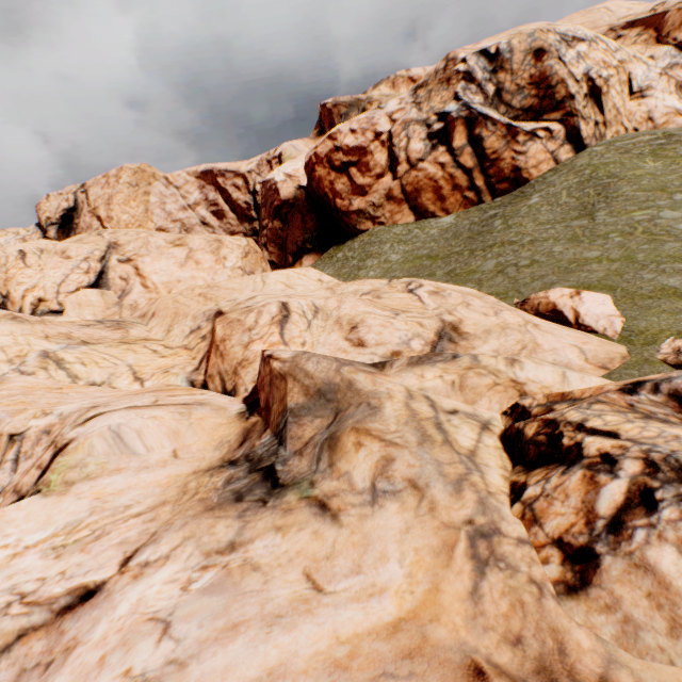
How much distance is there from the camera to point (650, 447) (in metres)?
3.99

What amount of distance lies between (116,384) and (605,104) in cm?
4547

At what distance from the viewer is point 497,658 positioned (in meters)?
2.98

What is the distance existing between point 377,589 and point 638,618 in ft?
7.83

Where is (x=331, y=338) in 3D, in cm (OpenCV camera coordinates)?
(-31, -9, 1168)

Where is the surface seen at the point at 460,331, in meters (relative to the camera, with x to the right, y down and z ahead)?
(4.10, -0.31, 11.66)

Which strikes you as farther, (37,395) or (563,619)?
(37,395)

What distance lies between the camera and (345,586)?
4023mm

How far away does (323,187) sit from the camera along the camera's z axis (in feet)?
124

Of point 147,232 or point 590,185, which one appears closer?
point 590,185

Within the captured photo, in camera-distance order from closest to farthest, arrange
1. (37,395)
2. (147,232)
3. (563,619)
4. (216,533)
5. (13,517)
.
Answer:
(563,619), (216,533), (13,517), (37,395), (147,232)

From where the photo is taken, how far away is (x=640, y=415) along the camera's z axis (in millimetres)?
5289

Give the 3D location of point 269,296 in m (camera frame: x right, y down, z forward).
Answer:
(-3.12, -1.92, 14.78)

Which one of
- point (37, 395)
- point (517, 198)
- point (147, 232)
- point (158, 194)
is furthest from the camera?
point (158, 194)

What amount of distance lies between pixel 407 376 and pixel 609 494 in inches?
213

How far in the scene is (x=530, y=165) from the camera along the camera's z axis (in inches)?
1220

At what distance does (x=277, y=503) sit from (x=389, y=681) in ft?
10.7

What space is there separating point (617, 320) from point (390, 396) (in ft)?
31.8

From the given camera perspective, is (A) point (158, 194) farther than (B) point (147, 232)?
Yes

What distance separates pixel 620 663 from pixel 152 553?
5.59 m

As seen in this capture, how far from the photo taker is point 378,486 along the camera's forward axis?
5.31 m

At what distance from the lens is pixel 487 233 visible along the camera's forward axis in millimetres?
25000

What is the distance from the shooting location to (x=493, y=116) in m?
30.4
